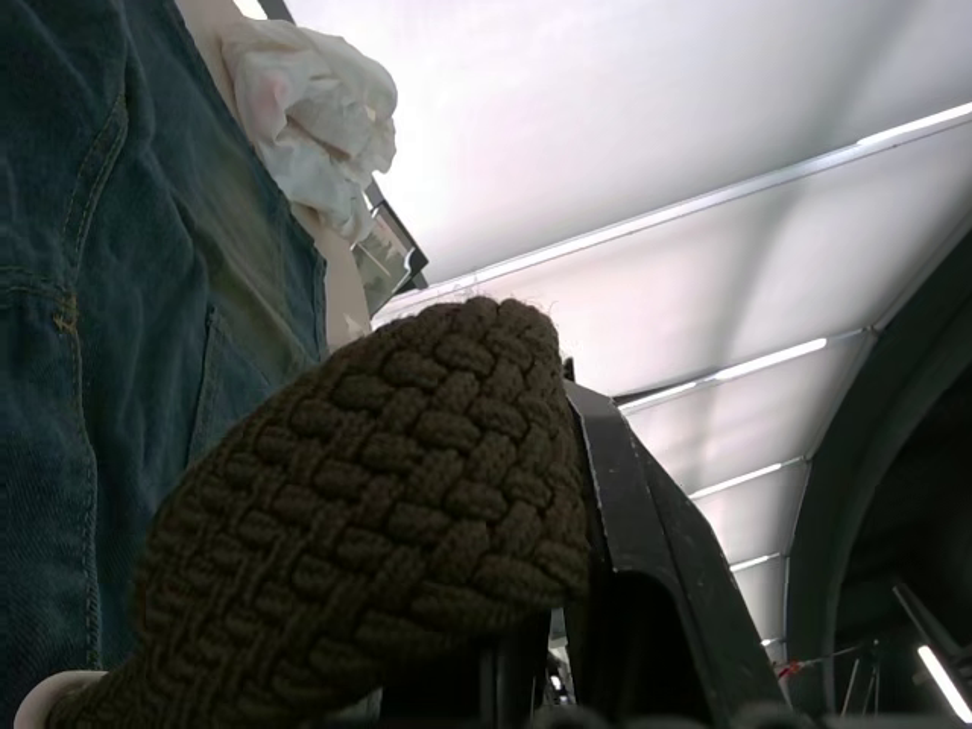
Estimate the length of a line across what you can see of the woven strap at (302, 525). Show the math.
Physical size: about 3.2 cm
Endpoints: (251, 416), (378, 686)
Size in pixels = sqrt((378 - 251)^2 + (686 - 416)^2) = 298 px
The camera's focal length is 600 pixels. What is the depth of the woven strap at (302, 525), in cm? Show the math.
Depth = focal length * physical size / size in pixels = 600 * 3.2 / 298 = 6.4 cm
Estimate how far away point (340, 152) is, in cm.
58.1
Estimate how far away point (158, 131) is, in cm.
32.3
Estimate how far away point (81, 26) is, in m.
0.251
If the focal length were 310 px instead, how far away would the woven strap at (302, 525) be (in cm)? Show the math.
Depth = focal length * physical size / size in pixels = 310 * 3.2 / 298 = 3.3 cm
